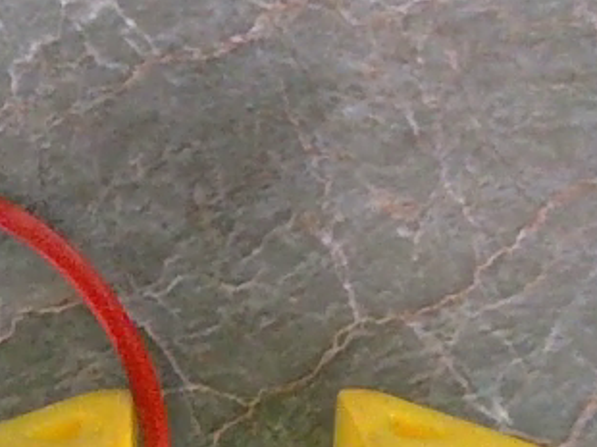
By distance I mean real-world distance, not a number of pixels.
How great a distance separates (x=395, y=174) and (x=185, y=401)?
0.038 metres

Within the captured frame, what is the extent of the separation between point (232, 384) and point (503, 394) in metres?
0.034

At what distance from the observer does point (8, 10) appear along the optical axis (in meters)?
0.086

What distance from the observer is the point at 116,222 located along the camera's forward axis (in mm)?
91

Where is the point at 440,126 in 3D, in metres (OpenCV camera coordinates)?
(0.017, -0.012, 0.094)

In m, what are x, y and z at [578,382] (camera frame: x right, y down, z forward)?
(0.035, 0.020, 0.101)

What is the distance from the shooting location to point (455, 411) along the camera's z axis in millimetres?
100

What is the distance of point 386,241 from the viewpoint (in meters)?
0.095

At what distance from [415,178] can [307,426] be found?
34 millimetres

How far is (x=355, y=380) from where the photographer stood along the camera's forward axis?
97 millimetres

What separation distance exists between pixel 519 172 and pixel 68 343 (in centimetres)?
6.0

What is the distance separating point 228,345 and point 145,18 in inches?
1.63

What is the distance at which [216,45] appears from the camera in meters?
0.089

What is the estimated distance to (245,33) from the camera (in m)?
0.089

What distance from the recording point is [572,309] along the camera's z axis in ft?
0.326

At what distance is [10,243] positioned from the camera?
90mm

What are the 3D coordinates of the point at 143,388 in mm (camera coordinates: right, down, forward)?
(-19, 20, 94)
